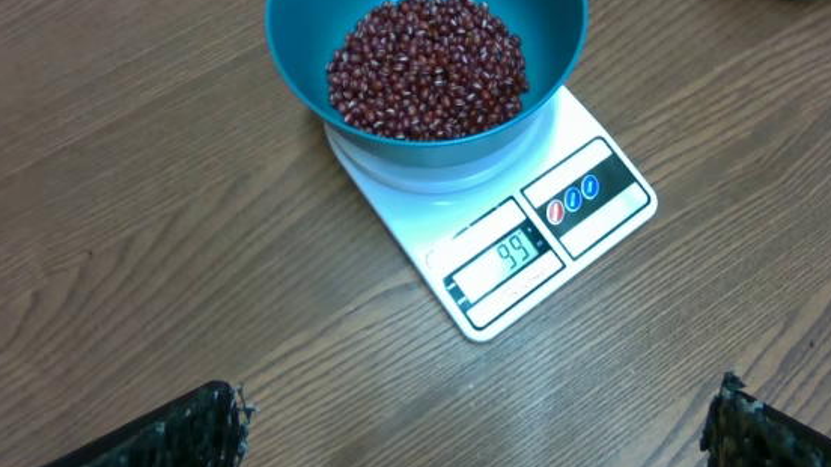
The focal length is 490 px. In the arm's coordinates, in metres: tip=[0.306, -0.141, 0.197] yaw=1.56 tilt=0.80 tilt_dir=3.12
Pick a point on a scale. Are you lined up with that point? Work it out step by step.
Scale: at (502, 222)
Spot straight below the gripper: (474, 412)
Offset right in the picture ≈ 0.017 m
Offset up in the picture ≈ 0.111 m
Picture right, in the arm's axes = (cos(yaw), sin(yaw)) = (cos(1.56), sin(1.56)) = (0.011, 1.000)
Picture up, in the arm's axes = (-sin(yaw), cos(yaw)) = (-1.000, 0.011)
Move = offset right · picture right + offset up · picture up = 0.017 · (0.011, 1.000) + 0.111 · (-1.000, 0.011) = (-0.111, 0.018) m
Goal = tip + move = (0.306, -0.141) + (-0.111, 0.018) = (0.195, -0.123) m
Length of the move = √((-0.111)² + 0.018²) = 0.112 m
Lined up (within 0.02 m)? 0.112 ≥ 0.02, so no
